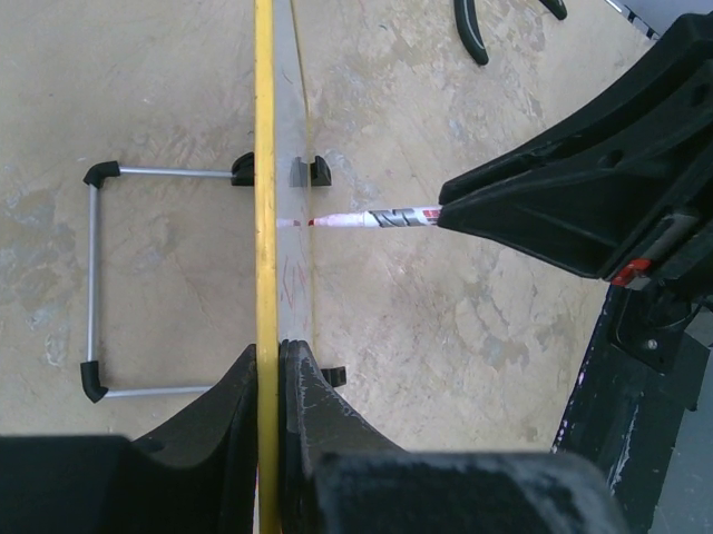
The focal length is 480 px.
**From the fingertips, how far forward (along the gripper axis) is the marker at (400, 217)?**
109 mm

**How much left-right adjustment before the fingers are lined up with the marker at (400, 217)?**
right: 59 mm

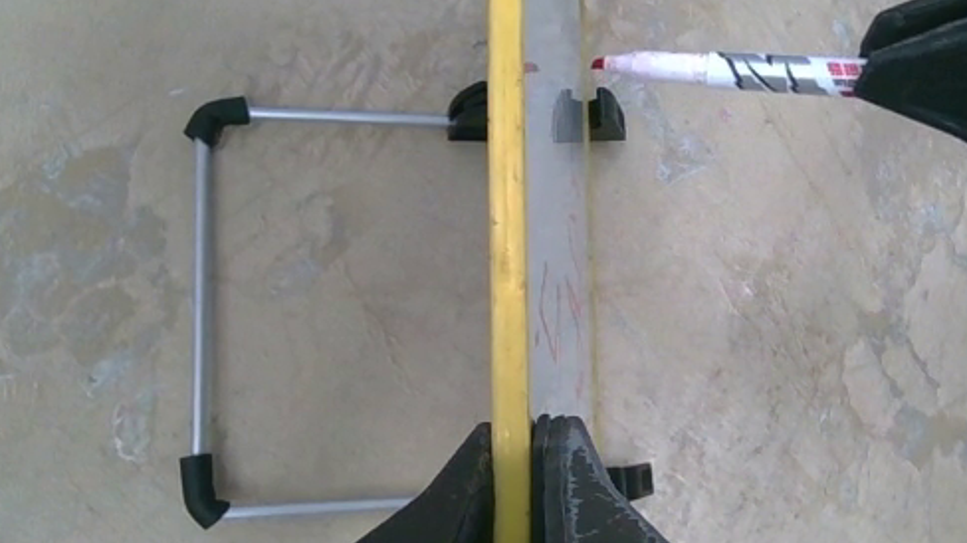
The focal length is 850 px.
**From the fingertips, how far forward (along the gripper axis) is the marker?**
113 mm

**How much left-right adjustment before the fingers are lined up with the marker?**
right: 53 mm

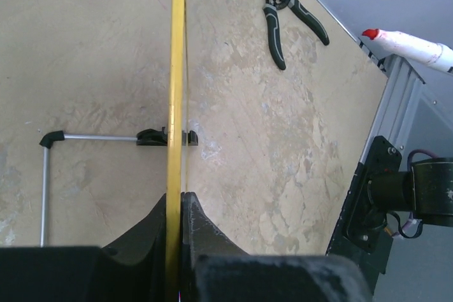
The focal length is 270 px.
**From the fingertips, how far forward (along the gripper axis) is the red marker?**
23 mm

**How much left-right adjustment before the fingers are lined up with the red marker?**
right: 106 mm

